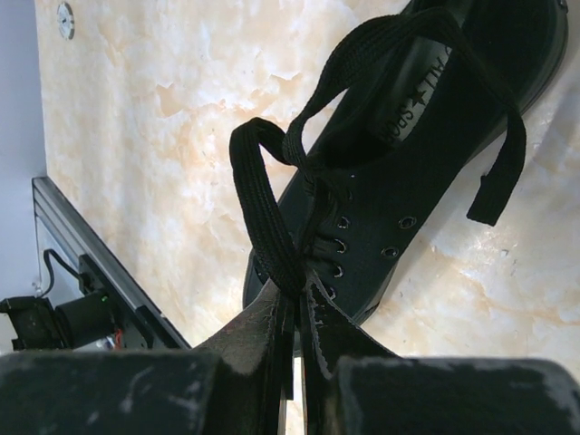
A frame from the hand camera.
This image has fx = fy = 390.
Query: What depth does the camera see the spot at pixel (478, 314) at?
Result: 20.2 centimetres from the camera.
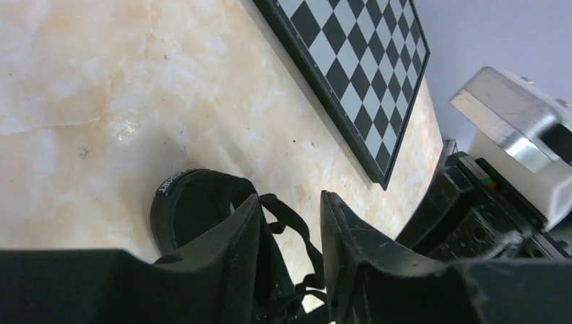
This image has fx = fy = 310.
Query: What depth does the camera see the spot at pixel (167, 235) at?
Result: 20.4 centimetres from the camera.
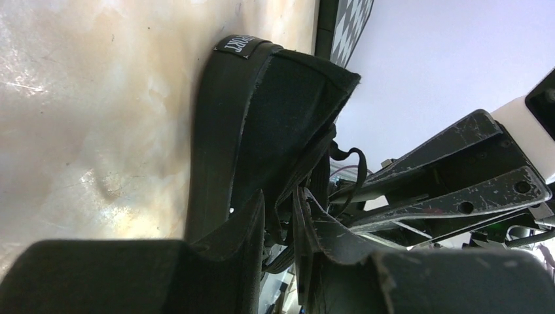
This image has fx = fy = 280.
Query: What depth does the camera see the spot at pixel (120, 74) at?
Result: 9.8 centimetres from the camera.
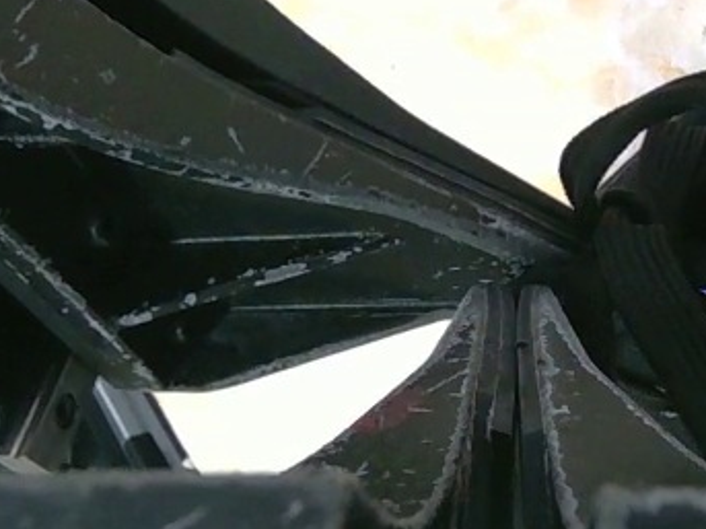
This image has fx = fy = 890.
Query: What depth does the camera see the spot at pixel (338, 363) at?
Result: 36.9 centimetres from the camera.
